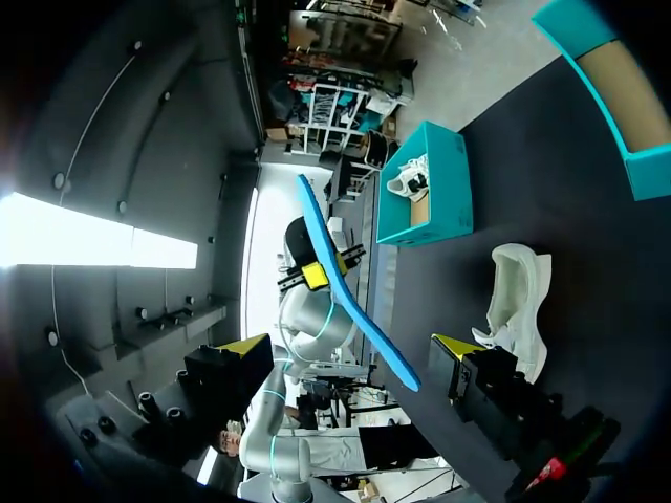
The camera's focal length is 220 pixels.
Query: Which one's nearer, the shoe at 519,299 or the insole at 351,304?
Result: I'd say the insole.
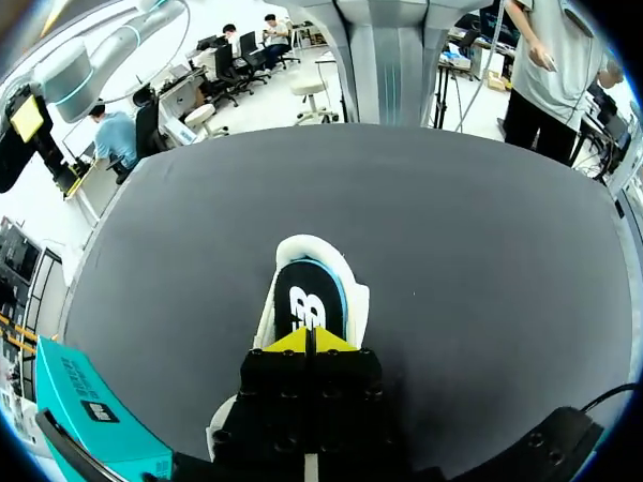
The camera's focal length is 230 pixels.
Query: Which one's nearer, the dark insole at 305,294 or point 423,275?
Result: I'd say the dark insole at 305,294.
